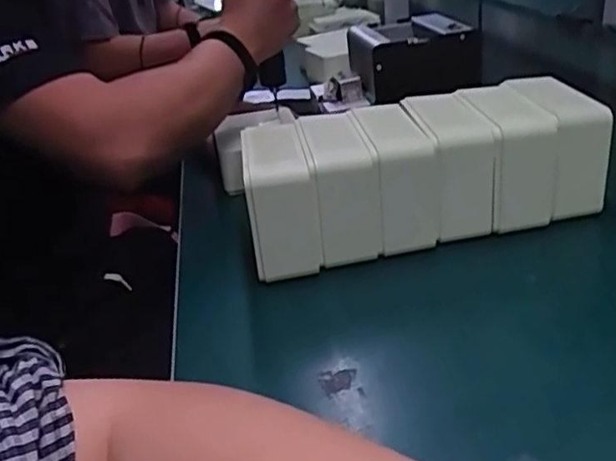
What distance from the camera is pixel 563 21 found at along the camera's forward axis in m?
1.521

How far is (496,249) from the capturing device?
1.928ft

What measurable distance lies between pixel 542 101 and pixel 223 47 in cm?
33.9

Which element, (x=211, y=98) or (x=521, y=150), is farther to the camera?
(x=211, y=98)

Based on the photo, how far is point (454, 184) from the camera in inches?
22.36

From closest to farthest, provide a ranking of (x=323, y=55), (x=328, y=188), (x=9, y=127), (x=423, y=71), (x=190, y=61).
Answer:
1. (x=328, y=188)
2. (x=9, y=127)
3. (x=190, y=61)
4. (x=423, y=71)
5. (x=323, y=55)

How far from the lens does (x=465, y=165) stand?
0.562m

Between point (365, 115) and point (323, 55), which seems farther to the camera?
point (323, 55)

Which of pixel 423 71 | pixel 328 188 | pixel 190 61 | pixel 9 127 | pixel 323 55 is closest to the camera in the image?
pixel 328 188

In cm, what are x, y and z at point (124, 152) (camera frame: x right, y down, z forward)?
(-16.8, -7.1, 59.6)

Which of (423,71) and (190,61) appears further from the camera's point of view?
(423,71)

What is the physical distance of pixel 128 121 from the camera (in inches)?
22.35

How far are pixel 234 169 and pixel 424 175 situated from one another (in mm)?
264

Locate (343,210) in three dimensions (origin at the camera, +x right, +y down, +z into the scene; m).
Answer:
(0.031, -0.018, 0.559)

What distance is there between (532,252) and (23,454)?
18.63 inches

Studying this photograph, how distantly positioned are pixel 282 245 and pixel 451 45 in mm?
353

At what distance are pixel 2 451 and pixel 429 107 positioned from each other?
0.520 metres

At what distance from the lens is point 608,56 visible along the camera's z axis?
4.520ft

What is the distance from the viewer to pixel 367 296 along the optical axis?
1.913ft

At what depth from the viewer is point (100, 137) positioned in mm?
579

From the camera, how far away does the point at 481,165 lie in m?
0.564

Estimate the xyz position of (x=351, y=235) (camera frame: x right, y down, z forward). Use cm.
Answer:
(3.8, 0.5, 57.1)

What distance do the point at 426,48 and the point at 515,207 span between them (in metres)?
0.246
